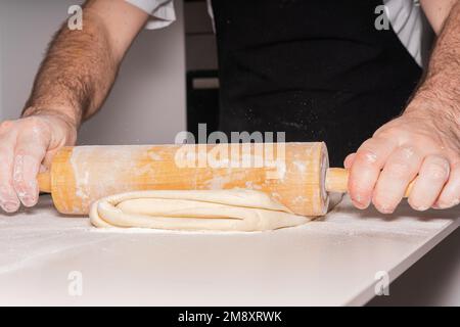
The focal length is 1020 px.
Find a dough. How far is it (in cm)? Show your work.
Location: (194, 211)
Edges: (90, 211), (309, 219)
Size in the image = sqrt((309 - 90)**2 + (219 - 211)**2) = 219 px
Real size ~ 24.6 cm
Depth = focal length * real size / size in the image = 1020 * 24.6 / 219 = 114.6 cm
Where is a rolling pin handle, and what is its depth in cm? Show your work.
Location: (342, 181)
Edges: (326, 179), (411, 189)
Size in the image = sqrt((411 - 326)**2 + (189 - 179)**2) = 86 px
Real size ~ 10.0 cm
Depth = focal length * real size / size in the image = 1020 * 10.0 / 86 = 118.6 cm
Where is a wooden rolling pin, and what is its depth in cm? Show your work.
Location: (194, 170)
Edges: (38, 176), (345, 173)
Size in the image = sqrt((345 - 38)**2 + (176 - 173)**2) = 307 px
Real size ~ 36.3 cm
Depth = focal length * real size / size in the image = 1020 * 36.3 / 307 = 120.6 cm
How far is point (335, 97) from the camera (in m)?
1.700
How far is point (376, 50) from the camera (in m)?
1.684
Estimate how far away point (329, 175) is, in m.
1.197
